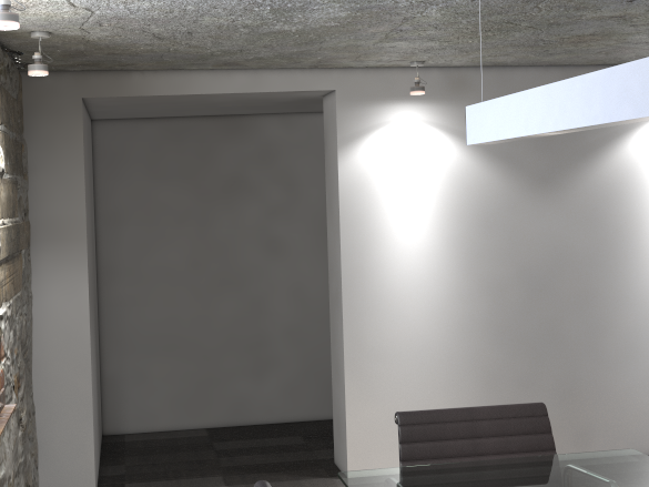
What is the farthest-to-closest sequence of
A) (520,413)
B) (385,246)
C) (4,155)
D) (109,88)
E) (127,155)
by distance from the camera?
1. (127,155)
2. (385,246)
3. (109,88)
4. (4,155)
5. (520,413)

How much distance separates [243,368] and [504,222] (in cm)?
209

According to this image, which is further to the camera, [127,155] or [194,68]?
[127,155]

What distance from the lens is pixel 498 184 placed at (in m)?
5.29

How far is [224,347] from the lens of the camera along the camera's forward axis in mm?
6405

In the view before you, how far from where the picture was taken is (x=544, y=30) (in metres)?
4.11

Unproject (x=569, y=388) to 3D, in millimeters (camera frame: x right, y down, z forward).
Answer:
(1328, 786, 5422)

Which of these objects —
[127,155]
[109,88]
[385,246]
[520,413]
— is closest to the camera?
[520,413]

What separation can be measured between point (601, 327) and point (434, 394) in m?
1.01

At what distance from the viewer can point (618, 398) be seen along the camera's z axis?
548 centimetres

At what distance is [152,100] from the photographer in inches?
202

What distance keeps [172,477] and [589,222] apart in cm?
264

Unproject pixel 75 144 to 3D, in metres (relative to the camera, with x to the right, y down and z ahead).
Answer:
(-1.24, -0.49, 4.84)

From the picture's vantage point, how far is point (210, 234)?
635 cm

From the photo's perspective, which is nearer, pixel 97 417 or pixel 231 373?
pixel 97 417

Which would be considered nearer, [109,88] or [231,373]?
[109,88]

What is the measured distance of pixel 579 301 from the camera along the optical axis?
541 centimetres

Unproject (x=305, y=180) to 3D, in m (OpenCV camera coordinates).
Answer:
(-0.13, -0.42, 6.47)

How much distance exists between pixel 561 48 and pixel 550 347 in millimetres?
1657

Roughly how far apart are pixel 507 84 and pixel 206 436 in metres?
2.83

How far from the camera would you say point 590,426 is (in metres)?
5.45

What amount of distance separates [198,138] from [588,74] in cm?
444

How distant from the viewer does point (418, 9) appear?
3.51m
